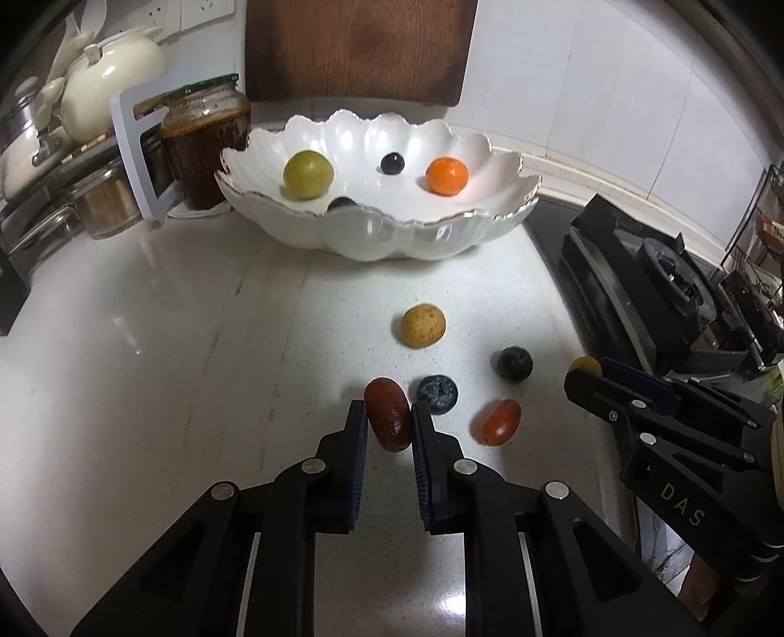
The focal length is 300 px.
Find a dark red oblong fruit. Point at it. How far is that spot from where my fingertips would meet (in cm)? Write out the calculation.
Where the fingertips would meet: at (387, 411), depth ≈ 13.1 cm
Dark red oblong fruit: at (385, 399), depth ≈ 11.9 cm
Forward = object depth − fingertip depth = 11.9 − 13.1 = -1.2 cm
Right of the fingertips ≈ -0.1 cm
Down from the fingertips ≈ -0.8 cm
Distance = √(forward² + right² + down²) = √((-1.2)² + (-0.1)² + (-0.8)²) = 1.4 cm
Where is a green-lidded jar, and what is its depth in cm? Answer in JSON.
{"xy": [208, 118], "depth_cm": 19.2}
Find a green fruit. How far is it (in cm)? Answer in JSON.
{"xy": [308, 173], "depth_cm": 23.9}
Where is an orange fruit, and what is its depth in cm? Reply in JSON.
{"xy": [447, 173], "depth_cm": 26.9}
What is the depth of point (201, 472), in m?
0.122
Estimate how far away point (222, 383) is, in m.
0.155
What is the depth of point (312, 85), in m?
0.264
